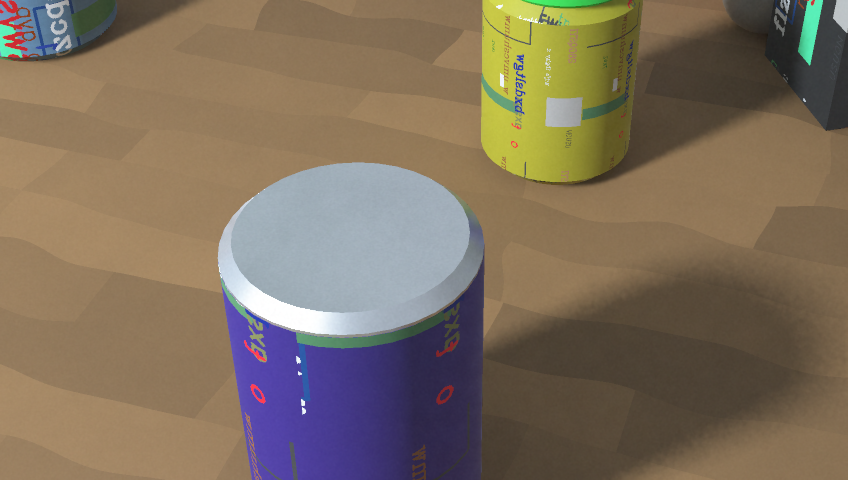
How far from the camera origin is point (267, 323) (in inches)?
13.19

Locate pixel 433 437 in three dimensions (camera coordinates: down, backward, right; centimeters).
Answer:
(5.6, -36.4, 0.3)

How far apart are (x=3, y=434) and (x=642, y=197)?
0.894 feet

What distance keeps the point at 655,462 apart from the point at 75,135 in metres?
0.31

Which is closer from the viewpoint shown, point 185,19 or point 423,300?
point 423,300

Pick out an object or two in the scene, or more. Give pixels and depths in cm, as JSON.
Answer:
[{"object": "can", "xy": [357, 326], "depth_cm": 32.9}]

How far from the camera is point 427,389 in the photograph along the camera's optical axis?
0.35 meters

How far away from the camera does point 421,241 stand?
0.35 meters

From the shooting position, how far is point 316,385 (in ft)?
1.12

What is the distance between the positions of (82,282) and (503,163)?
18.2 centimetres

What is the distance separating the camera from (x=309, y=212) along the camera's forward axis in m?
0.36

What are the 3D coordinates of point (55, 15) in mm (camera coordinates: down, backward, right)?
(-109, -624, -179)

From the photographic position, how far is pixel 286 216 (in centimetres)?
36.1

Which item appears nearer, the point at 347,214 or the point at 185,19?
the point at 347,214

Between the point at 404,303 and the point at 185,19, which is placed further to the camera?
the point at 185,19

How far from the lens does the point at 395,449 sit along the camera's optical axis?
35.9 centimetres

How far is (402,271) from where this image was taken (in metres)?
0.34

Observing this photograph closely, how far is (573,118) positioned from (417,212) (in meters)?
0.18
